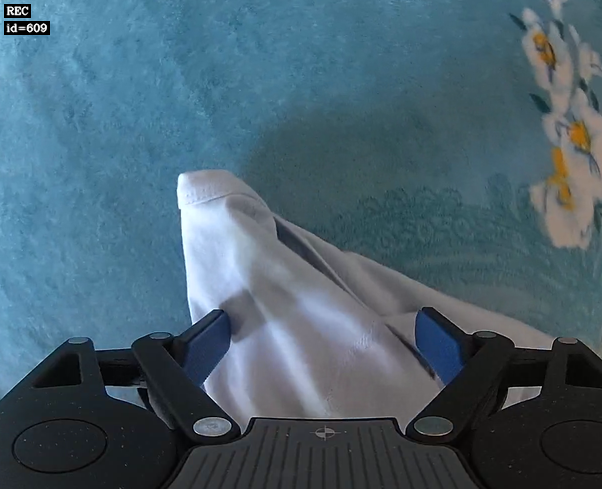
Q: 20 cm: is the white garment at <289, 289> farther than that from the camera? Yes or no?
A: No.
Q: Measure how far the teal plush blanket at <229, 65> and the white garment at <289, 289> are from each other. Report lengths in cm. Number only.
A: 10.0
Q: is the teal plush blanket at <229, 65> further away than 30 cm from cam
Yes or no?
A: No.
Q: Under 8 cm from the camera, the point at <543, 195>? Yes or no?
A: No.
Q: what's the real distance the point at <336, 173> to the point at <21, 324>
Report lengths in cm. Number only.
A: 18.4
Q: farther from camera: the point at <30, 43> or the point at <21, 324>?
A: point at <21, 324>
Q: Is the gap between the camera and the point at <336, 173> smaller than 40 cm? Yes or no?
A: Yes.
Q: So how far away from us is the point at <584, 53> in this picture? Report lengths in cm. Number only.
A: 18.3
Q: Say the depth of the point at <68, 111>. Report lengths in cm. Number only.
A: 13.8
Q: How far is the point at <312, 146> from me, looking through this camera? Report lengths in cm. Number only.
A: 16.6
